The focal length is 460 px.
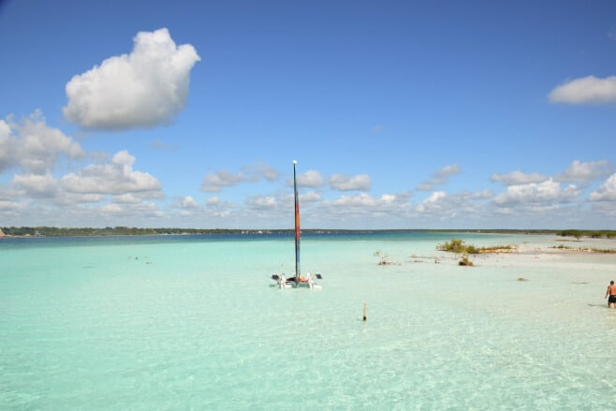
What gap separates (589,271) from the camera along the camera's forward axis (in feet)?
171

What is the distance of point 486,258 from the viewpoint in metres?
72.1

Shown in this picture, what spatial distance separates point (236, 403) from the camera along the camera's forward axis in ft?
50.5

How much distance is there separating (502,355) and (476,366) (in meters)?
2.20

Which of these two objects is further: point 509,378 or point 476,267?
point 476,267

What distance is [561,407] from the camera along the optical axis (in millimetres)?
14680

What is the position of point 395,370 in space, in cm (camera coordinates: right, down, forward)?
(352, 662, 1833)

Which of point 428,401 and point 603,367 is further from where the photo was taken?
point 603,367

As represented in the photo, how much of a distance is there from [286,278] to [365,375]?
26.4 meters

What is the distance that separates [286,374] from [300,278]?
2369cm

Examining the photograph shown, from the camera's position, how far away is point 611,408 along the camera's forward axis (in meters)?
14.4

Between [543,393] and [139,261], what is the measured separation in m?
71.6

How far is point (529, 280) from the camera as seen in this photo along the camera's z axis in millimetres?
45281

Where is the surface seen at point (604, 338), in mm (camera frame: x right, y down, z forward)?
(14703, 6597, 22625)

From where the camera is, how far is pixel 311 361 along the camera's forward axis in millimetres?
19500

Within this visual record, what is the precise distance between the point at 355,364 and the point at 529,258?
61472mm

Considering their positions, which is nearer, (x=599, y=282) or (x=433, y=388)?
(x=433, y=388)

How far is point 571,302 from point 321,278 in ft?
74.3

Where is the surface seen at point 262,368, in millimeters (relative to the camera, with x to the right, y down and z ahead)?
(-1870, 6710, 18781)

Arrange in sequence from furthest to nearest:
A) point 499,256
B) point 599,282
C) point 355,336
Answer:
point 499,256 > point 599,282 > point 355,336

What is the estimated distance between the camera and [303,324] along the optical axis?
86.8 ft

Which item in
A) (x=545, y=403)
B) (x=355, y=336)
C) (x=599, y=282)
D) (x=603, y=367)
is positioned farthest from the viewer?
(x=599, y=282)

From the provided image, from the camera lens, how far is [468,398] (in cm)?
1555
